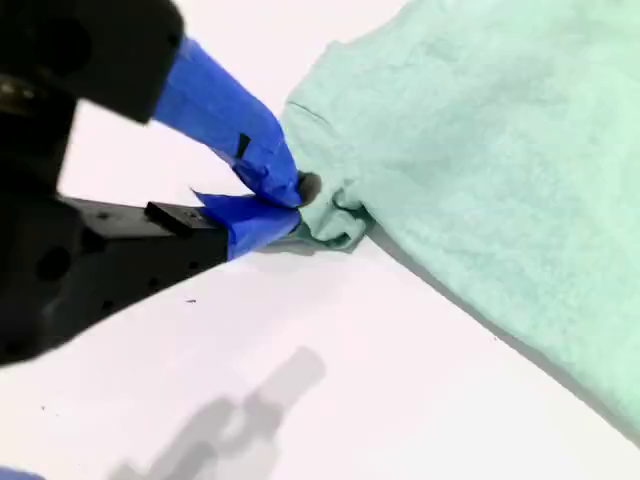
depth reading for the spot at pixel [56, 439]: 18.5cm
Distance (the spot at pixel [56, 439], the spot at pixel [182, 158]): 17.9cm
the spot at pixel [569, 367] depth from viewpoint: 12.9cm
